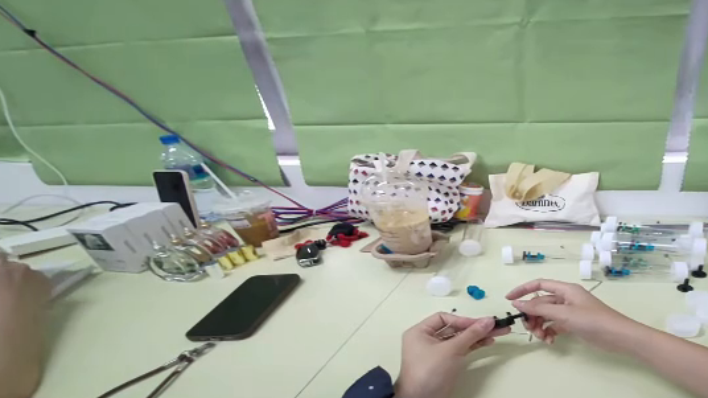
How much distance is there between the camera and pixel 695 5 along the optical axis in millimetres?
531

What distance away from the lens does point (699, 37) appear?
54.1cm

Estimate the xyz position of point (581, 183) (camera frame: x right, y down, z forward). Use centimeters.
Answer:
(38.4, -4.4, 66.3)

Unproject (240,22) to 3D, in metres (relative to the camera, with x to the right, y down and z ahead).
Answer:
(-0.174, -0.407, 0.945)

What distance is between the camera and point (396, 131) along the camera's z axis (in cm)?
83.9

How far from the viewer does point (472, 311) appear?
1.645 ft

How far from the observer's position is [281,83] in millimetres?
935

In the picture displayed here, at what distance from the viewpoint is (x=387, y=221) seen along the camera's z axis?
615mm

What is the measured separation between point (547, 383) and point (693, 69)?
0.65 metres

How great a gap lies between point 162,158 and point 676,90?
3.213ft

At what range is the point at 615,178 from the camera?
650 millimetres

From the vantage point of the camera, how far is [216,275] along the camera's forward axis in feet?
2.52

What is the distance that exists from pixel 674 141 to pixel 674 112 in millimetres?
60

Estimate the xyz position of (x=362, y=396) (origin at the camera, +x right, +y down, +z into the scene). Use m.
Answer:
(0.004, 0.198, 0.313)

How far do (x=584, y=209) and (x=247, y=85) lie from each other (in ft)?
2.27

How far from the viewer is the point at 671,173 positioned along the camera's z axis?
0.60 metres
